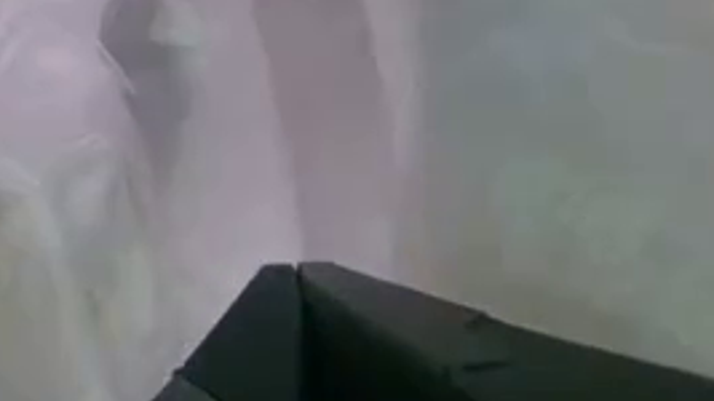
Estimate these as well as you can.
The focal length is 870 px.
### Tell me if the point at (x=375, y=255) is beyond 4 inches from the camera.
Yes

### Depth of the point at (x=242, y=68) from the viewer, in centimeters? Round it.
Roughly 21 centimeters.

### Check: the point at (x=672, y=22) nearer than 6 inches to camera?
No

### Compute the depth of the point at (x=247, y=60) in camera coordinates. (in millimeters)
About 214 millimeters.

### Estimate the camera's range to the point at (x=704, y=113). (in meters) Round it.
About 0.24 meters.

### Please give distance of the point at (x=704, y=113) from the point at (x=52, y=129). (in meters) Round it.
Roughly 0.17 meters in a straight line.

